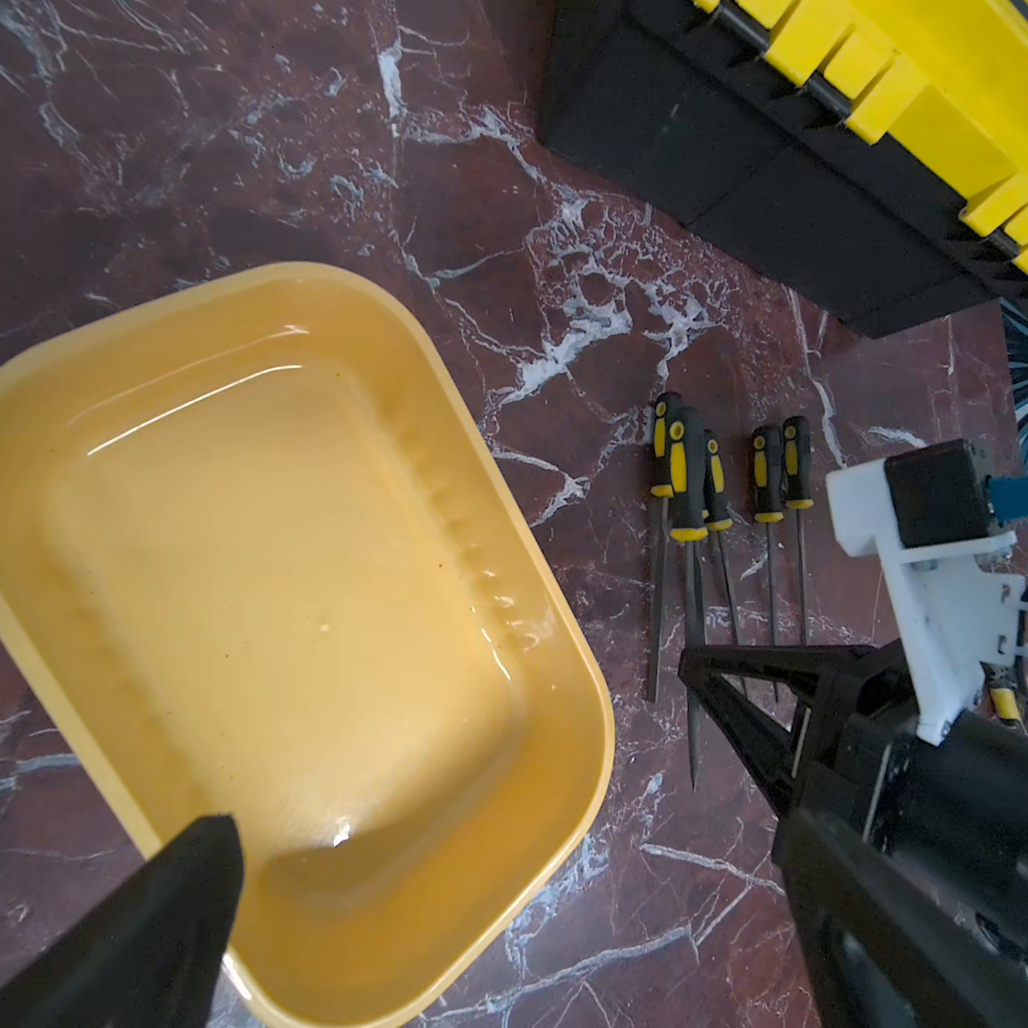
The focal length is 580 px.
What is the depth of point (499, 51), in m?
0.345
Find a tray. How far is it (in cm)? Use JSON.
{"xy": [241, 544], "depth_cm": 25.0}
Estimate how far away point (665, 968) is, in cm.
33.0
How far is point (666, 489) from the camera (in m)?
0.351
